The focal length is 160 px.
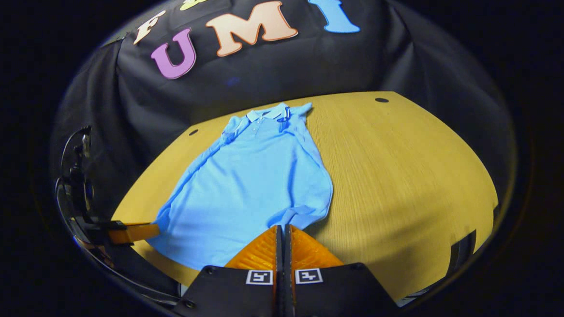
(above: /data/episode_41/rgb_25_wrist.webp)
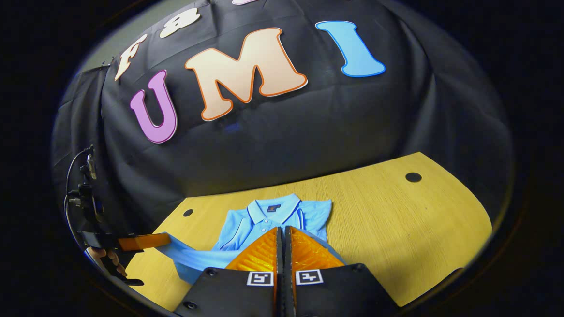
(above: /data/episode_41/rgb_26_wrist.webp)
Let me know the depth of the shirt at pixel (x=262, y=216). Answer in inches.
16.3
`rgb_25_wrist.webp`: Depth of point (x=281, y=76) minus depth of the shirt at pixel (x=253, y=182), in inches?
11.6
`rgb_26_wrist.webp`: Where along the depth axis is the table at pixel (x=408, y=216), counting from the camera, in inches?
9.7
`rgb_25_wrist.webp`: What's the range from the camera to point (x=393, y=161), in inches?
9.3
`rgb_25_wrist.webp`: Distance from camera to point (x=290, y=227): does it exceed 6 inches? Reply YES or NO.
NO
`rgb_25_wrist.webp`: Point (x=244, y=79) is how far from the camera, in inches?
23.3
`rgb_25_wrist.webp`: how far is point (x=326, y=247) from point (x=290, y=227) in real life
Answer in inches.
3.0
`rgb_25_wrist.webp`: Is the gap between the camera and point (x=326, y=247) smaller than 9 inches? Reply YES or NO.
YES
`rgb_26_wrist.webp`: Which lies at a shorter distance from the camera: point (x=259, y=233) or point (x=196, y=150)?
point (x=259, y=233)
